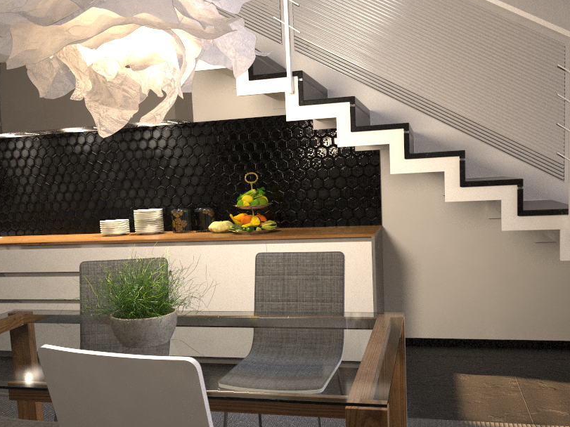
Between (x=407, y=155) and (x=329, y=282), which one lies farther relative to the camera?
(x=407, y=155)

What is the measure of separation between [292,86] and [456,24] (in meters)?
0.93

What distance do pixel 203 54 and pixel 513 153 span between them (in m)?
1.78

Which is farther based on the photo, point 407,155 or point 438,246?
point 438,246

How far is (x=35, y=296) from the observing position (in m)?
4.50

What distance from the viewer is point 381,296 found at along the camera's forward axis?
171 inches

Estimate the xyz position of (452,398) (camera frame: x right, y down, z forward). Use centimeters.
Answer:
(93, 103, 344)

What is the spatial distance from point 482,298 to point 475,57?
69.6 inches

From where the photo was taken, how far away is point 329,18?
11.6 ft

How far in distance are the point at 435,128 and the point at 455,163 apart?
935 mm

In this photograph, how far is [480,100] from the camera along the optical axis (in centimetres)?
340

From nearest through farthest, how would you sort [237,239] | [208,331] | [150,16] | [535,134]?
[150,16] < [208,331] < [535,134] < [237,239]

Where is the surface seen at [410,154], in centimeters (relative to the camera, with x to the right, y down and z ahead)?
(70, -33, 354)

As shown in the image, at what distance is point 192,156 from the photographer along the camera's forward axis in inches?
188

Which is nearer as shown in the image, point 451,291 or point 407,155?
point 407,155

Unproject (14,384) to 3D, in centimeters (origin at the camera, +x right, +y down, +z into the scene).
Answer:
(-79, 50, 175)

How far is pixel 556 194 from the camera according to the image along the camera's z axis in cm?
424

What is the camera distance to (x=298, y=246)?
402 centimetres

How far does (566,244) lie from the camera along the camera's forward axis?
340 cm

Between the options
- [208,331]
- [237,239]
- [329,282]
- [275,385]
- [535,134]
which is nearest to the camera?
[275,385]

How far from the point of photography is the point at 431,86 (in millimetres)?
3449

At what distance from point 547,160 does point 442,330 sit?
1.59 m

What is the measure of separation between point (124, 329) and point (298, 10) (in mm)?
2241
